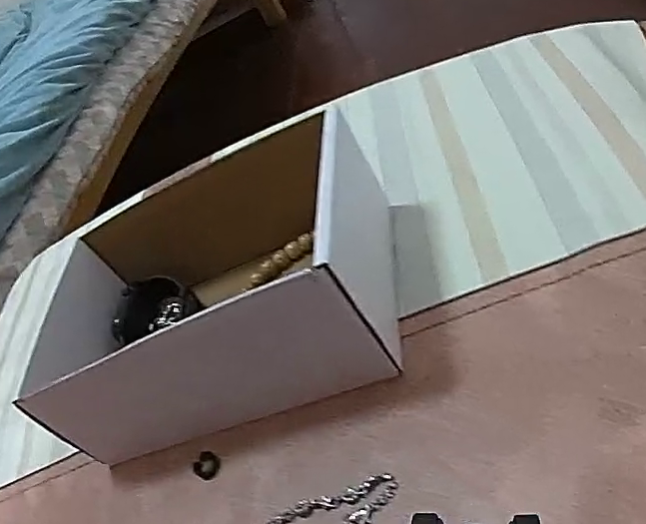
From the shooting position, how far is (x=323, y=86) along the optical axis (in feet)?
5.488

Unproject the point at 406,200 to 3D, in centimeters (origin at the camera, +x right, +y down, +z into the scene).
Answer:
(4.6, -3.5, 34.1)

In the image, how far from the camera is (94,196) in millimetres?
946

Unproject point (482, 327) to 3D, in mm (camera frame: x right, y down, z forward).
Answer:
(67, 28, 254)

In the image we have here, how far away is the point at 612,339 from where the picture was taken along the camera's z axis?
0.715 feet

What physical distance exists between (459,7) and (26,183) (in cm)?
136.6

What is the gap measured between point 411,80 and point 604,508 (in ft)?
1.134

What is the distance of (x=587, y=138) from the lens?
0.309m

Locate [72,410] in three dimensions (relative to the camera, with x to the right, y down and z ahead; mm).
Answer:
(-124, 65, 276)

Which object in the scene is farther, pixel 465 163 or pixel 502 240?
pixel 465 163

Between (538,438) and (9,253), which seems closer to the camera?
(538,438)

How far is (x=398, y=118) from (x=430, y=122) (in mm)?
29

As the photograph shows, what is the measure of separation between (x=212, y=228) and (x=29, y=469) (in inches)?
7.83

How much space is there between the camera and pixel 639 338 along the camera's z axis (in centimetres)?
21.3

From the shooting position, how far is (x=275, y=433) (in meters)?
0.271

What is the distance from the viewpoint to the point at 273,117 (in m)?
1.678

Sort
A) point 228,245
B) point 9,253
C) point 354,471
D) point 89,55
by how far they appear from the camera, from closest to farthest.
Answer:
1. point 354,471
2. point 228,245
3. point 9,253
4. point 89,55

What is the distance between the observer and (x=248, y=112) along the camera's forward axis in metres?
1.786

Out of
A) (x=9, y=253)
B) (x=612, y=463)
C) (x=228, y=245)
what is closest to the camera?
(x=612, y=463)

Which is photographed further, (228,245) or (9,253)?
(9,253)

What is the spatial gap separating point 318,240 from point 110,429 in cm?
15.0

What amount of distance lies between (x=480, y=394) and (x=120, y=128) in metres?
0.945

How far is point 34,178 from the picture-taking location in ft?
2.534
